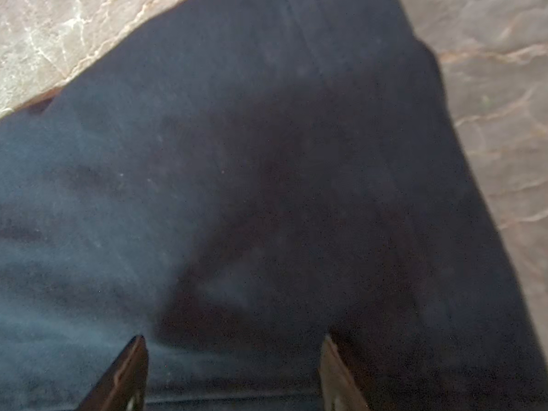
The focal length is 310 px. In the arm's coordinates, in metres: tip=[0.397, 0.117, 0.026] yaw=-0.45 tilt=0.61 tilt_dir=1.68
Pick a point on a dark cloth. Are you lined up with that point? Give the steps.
Dark cloth: at (233, 199)
Going straight down, the gripper lands at: (238, 337)
Gap right in the picture ≈ -0.001 m
Gap up in the picture ≈ 0.044 m
Picture right, in the arm's axes = (cos(yaw), sin(yaw)) = (cos(-0.45), sin(-0.45)) = (0.900, -0.435)
Picture up, in the arm's axes = (-sin(yaw), cos(yaw)) = (0.435, 0.900)
Move = gap right · picture right + gap up · picture up = -0.001 · (0.900, -0.435) + 0.044 · (0.435, 0.900) = (0.018, 0.040) m
New position = tip + move = (0.397, 0.117) + (0.018, 0.040) = (0.415, 0.157) m
Length of the move = √(0.018² + 0.040²) = 0.044 m
Lined up (within 0.02 m)? 0.044 ≥ 0.02, so no
